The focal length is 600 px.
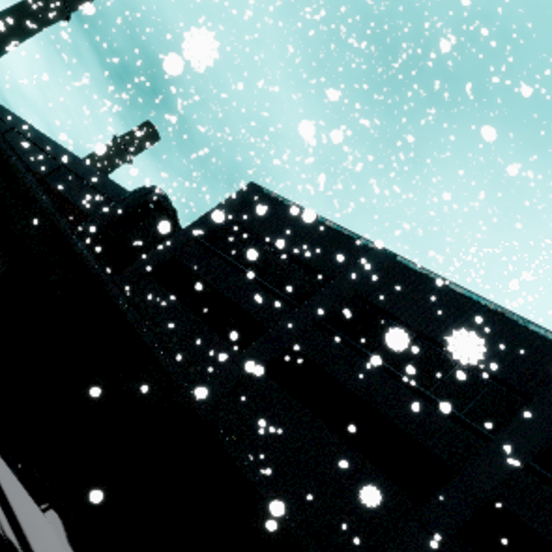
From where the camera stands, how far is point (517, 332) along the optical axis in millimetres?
20435

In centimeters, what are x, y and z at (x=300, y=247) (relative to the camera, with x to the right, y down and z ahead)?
(88, -114, 2546)

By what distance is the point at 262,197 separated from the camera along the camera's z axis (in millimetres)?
28567

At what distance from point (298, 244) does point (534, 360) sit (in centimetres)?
1003

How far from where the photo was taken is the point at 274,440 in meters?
19.1

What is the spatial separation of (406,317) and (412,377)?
2.48 m

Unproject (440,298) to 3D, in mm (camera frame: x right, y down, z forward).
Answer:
(5628, 828, 22051)

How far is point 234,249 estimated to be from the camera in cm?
2642

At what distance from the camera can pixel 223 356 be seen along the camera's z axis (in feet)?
38.5

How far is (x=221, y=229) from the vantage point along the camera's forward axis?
27.7m

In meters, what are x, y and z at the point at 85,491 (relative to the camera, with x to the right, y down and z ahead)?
(-2.94, 3.30, 8.77)

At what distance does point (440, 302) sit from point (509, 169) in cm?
1428

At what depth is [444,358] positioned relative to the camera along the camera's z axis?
20346 millimetres

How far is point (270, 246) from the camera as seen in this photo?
2592 cm

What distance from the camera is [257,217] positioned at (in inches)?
1084
